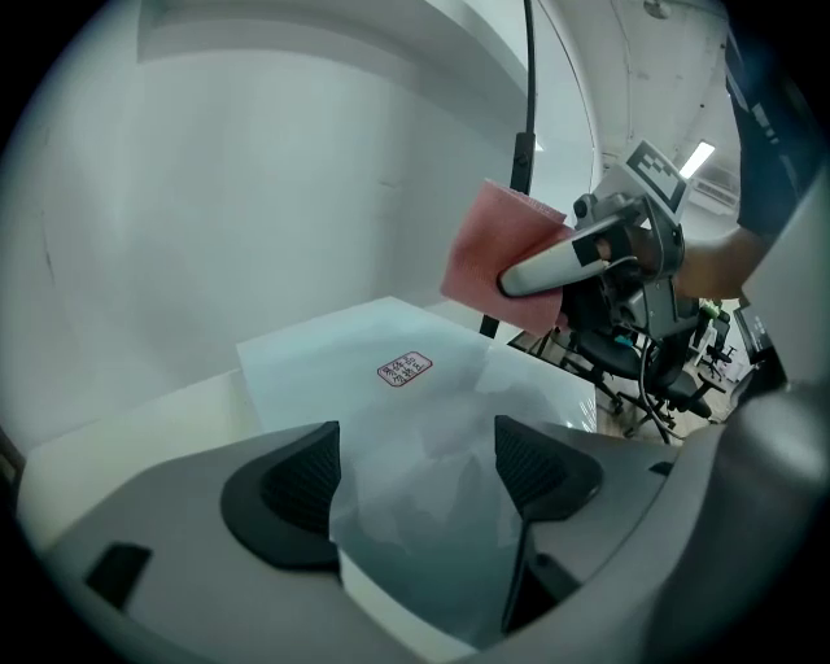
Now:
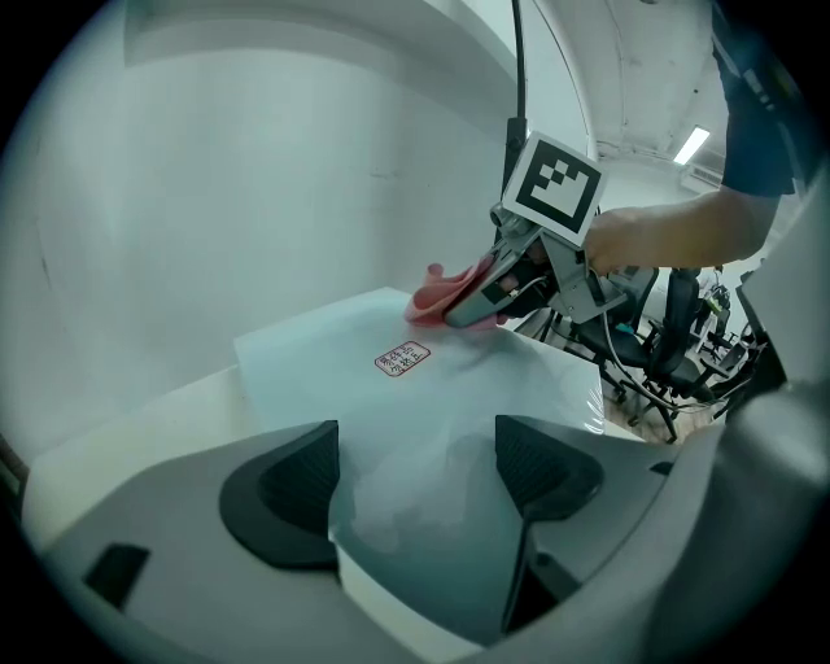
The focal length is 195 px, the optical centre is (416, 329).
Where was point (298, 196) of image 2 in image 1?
[303, 205]
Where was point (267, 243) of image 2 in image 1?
[270, 252]
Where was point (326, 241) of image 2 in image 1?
[329, 252]
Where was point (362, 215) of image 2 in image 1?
[366, 226]
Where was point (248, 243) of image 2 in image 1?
[251, 251]
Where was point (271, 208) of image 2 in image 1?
[275, 216]
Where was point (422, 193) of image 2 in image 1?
[426, 205]
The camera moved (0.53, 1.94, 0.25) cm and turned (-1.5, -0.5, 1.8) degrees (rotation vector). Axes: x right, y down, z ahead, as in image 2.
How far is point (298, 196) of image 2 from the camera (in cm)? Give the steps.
In image 1: (303, 205)
Lens distortion: too large to triangulate
Depth by eye ≈ 32.6 cm
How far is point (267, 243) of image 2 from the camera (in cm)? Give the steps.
In image 1: (270, 252)
Lens distortion: too large to triangulate
Depth by eye ≈ 32.5 cm
